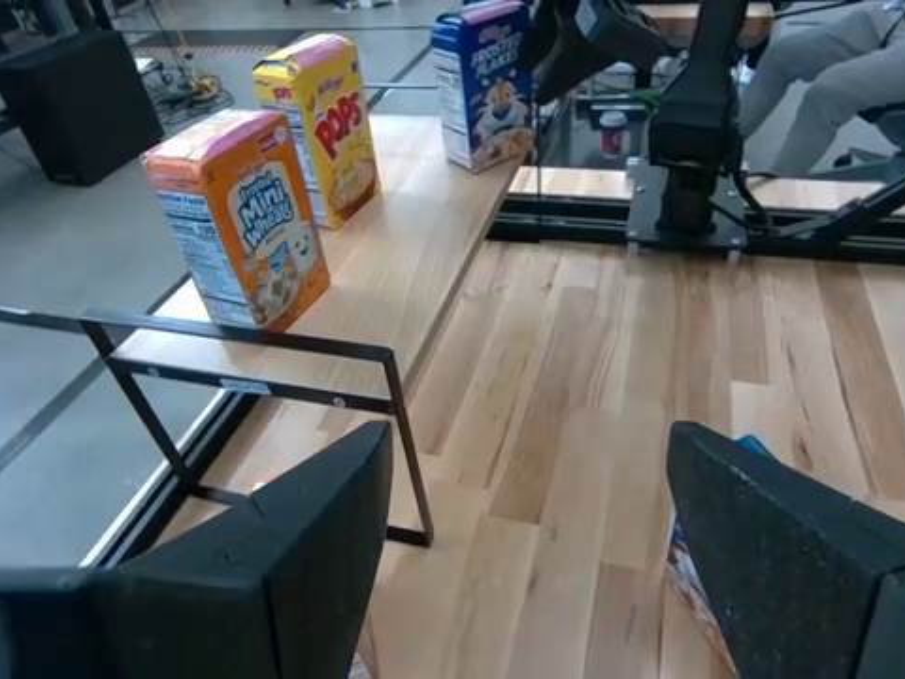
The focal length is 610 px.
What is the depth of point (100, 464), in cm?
159.8
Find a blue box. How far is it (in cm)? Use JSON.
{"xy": [485, 83], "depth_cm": 49.5}
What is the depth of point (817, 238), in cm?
64.4
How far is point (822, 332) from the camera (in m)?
0.567
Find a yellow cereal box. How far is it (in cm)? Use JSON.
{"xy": [310, 76], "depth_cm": 42.0}
